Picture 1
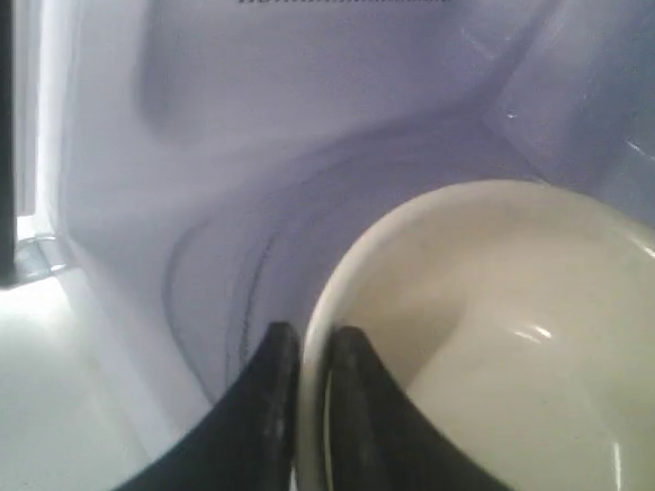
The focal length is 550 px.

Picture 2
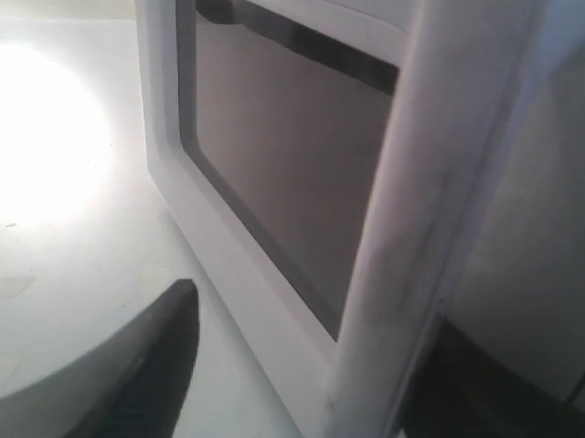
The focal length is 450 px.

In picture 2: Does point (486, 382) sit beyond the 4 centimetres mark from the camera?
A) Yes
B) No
A)

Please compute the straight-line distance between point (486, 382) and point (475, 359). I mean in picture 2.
0.6 centimetres.

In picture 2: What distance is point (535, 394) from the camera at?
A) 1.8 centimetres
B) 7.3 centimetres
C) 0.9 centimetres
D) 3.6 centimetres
B)

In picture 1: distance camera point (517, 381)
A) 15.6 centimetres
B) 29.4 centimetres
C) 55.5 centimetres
A)

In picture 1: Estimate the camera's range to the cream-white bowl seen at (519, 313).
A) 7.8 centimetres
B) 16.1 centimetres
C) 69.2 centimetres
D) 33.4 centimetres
B)

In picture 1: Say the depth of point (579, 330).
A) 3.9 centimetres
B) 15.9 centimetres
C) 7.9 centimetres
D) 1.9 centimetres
B)

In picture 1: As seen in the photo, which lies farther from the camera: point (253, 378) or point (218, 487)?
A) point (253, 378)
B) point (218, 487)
A)

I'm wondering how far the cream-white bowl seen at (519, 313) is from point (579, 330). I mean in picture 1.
1.6 centimetres.

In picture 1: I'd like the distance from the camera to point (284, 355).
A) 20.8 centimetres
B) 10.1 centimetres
B)

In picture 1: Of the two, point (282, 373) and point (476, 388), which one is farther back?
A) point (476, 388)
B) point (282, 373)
A)

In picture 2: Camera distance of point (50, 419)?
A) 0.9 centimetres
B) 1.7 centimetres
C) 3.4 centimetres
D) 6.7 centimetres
D)

